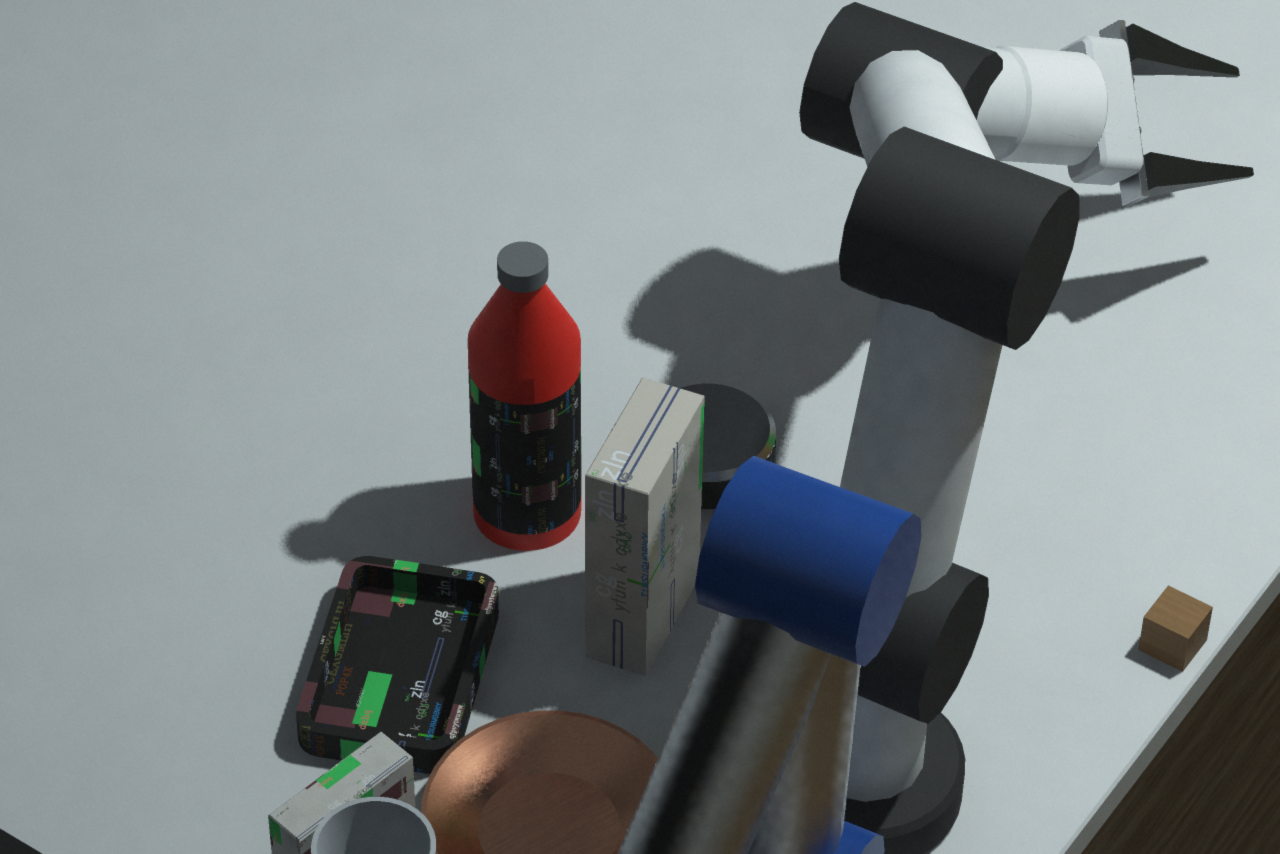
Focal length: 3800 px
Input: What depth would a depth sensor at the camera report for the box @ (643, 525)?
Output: Approximately 2.19 meters
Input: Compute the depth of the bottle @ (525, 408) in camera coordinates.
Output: Approximately 2.26 meters
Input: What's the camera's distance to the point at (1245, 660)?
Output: Approximately 3.44 meters
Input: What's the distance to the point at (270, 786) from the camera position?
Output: Approximately 2.23 meters
